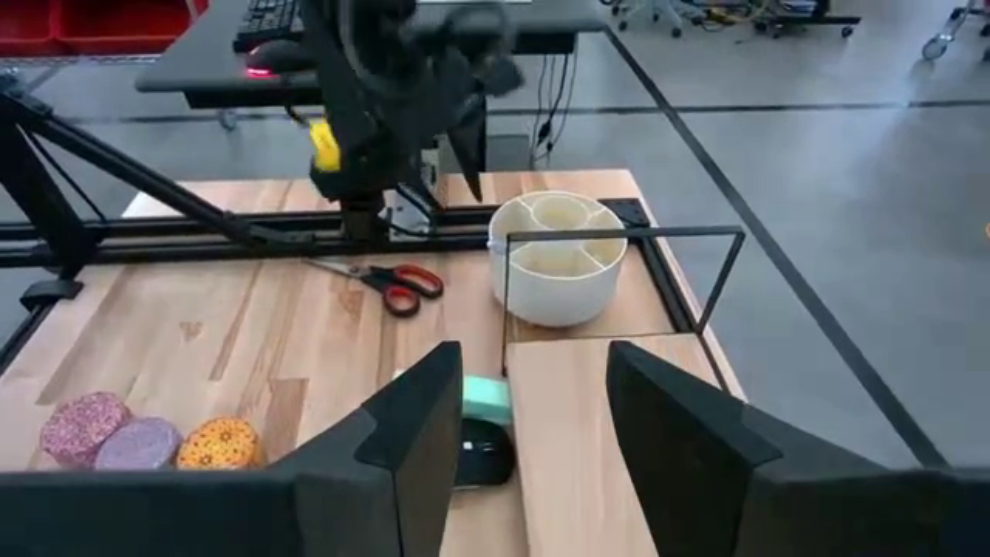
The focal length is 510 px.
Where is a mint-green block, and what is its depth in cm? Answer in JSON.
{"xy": [486, 392], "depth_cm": 46.2}
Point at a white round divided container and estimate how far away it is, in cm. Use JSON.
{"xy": [548, 299], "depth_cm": 52.5}
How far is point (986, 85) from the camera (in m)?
3.320
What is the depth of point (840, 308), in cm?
180.8
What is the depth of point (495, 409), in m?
0.458
